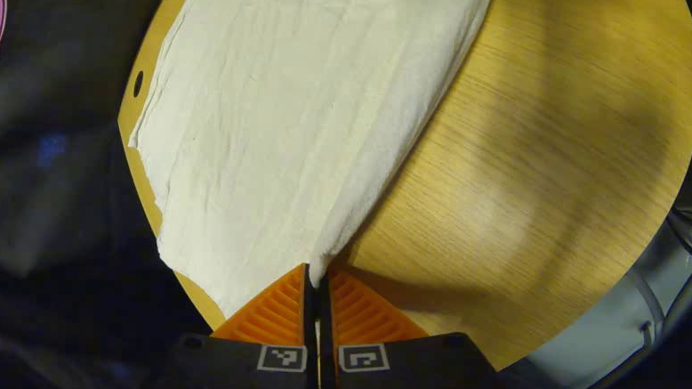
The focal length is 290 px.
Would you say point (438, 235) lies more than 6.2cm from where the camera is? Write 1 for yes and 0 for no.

1

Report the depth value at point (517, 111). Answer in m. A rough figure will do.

Around 0.09m.

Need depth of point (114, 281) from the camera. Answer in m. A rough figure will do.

0.53m from the camera.

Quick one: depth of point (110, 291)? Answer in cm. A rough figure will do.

That's 50cm.

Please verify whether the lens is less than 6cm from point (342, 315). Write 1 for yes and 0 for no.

0

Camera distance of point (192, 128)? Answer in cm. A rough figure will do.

Close to 22cm.

